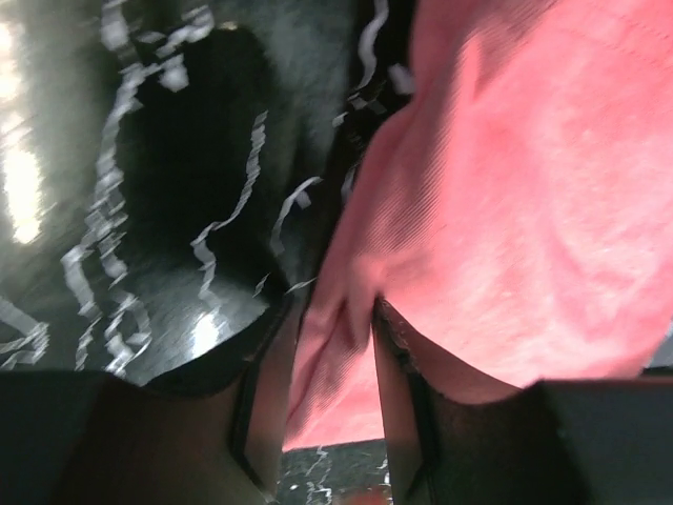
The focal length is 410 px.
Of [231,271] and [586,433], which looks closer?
[586,433]

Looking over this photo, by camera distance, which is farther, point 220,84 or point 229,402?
point 220,84

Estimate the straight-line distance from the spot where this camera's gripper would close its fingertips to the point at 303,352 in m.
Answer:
0.024

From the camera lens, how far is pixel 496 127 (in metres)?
0.118

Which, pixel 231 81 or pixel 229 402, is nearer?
pixel 229 402

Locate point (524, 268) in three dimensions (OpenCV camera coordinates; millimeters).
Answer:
(69, 5, 152)

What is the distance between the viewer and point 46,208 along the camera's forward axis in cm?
10.1

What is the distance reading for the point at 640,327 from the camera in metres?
0.225

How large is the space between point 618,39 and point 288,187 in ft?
0.323

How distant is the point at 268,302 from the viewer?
147mm

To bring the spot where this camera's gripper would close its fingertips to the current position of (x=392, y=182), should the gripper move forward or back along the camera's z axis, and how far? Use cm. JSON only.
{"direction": "back", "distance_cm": 3.3}

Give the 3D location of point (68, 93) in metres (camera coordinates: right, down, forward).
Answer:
(-0.060, -0.036, 0.090)

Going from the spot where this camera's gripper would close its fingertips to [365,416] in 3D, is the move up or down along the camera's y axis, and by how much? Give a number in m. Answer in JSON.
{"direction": "down", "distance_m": 0.053}

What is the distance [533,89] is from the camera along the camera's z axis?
113 mm

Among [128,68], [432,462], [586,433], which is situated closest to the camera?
[586,433]

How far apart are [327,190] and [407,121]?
0.106 feet

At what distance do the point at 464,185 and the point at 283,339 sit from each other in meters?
0.070

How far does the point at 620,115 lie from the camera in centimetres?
12.5

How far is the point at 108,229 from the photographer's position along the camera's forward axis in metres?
0.110

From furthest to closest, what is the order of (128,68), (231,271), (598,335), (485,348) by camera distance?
(598,335)
(485,348)
(231,271)
(128,68)

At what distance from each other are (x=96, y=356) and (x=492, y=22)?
0.149 m

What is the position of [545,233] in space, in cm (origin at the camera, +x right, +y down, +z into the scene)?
(7.6, -0.9, 14.9)

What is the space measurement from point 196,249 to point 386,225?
0.189 ft

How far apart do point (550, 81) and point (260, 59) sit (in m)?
0.079

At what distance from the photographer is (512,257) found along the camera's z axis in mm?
146

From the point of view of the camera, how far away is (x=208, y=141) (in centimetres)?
10.8

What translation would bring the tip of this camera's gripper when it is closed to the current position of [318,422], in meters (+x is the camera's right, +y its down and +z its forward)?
(-0.006, 0.051, 0.023)
